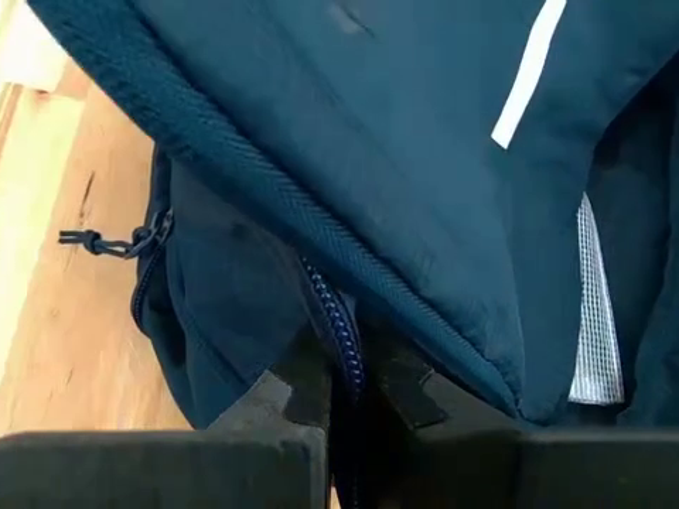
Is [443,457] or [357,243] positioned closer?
[443,457]

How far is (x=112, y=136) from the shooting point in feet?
0.73

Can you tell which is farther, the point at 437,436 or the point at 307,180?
the point at 307,180

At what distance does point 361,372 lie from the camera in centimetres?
7.8

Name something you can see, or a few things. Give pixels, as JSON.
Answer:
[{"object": "zipper pull cord", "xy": [112, 248]}]

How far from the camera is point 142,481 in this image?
3.4cm

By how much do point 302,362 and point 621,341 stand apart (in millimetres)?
241

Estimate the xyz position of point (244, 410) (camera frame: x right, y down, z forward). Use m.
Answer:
(-0.013, 0.021, 0.061)

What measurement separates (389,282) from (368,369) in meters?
0.02

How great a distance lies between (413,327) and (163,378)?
0.15 metres

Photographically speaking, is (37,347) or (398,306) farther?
(37,347)

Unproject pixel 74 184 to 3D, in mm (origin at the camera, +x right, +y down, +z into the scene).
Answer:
(-127, -34, 209)

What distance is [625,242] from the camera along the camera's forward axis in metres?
0.28

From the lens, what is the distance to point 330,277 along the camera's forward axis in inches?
3.36

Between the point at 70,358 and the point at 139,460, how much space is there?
190mm

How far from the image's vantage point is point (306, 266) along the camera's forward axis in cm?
8.5

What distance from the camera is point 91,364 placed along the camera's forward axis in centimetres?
19.2

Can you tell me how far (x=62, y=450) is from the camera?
0.03 m
